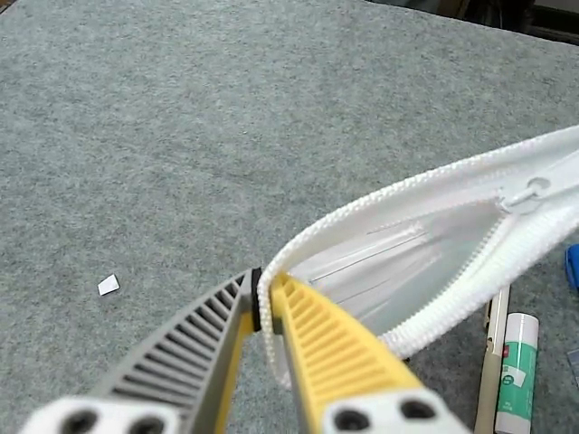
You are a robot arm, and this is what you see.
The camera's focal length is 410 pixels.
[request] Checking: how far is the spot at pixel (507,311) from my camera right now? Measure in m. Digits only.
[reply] 0.311
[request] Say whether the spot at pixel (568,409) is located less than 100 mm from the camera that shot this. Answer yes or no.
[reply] no
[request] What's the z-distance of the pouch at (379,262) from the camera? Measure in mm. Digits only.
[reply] 153
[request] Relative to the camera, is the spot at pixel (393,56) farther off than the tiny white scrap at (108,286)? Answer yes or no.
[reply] yes
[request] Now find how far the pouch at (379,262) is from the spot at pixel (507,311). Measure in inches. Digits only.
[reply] 8.5
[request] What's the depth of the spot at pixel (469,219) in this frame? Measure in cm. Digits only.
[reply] 14.6
